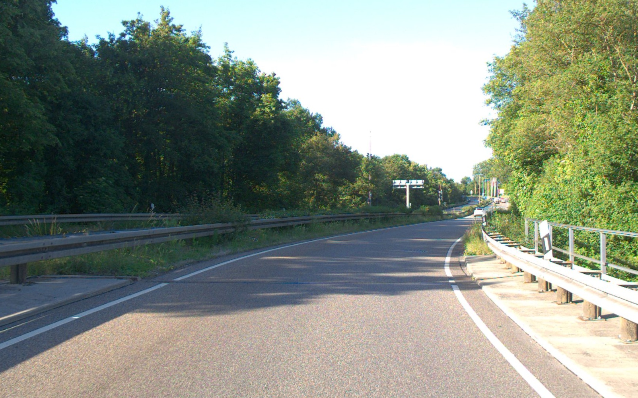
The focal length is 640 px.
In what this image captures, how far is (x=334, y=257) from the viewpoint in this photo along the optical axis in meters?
17.5

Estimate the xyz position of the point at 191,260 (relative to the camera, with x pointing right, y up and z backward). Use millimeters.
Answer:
(-2799, -1301, -14253)

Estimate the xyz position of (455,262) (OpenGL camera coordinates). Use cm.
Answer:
(373, -166, -1748)

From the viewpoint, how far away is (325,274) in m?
13.3

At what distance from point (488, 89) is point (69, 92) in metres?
20.6

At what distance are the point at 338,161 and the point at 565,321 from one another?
62185 millimetres

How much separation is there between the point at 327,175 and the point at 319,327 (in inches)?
2427

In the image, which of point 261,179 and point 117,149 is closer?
point 117,149

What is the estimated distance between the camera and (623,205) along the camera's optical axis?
1614cm

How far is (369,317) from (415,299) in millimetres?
1913

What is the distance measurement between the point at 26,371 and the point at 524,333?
5.49 meters

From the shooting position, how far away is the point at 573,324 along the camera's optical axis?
7932 millimetres

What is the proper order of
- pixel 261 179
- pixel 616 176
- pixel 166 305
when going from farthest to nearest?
pixel 261 179
pixel 616 176
pixel 166 305

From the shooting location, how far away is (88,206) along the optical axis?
31.7 metres

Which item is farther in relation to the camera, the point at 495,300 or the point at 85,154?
the point at 85,154

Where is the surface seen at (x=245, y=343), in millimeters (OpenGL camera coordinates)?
(-761, -1433, -6702)

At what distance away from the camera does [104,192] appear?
3198 centimetres

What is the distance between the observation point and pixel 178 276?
39.3ft

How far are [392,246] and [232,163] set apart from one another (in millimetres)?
28972

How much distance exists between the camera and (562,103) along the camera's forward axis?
2214 cm

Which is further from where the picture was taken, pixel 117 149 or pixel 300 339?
pixel 117 149

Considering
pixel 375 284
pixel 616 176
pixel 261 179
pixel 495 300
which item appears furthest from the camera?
pixel 261 179

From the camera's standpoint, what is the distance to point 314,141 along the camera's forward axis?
6875cm
